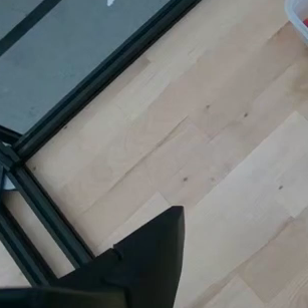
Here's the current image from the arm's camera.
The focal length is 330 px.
the spot at pixel (264, 249) vs the spot at pixel (27, 114) nearer camera	the spot at pixel (264, 249)
lens-to-spot at pixel (294, 124) distance	14.8 inches
far object the spot at pixel (163, 122) vs the spot at pixel (252, 209)	the spot at pixel (163, 122)
estimated depth of the spot at pixel (266, 148)	15.0 inches
the spot at pixel (257, 91) distance to camera	15.8 inches
